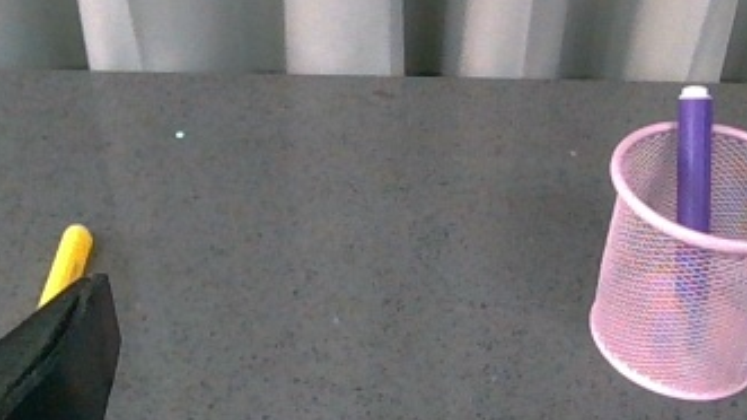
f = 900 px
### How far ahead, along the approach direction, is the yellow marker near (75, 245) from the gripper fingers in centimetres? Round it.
30

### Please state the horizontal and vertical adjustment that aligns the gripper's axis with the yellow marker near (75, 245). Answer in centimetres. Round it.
left by 17, down by 22

